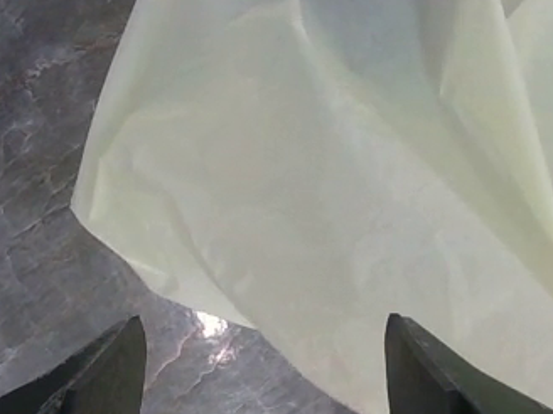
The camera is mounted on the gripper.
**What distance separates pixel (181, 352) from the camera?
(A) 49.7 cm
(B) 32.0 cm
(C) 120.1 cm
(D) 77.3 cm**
B

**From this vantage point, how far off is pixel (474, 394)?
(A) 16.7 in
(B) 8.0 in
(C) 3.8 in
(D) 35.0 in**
C

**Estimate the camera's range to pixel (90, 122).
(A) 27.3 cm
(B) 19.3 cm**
A

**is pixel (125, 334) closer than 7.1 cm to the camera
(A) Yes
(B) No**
B

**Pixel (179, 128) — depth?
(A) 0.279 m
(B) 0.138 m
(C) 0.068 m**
A

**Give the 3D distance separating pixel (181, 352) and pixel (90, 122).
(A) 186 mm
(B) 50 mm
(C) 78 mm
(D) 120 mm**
D

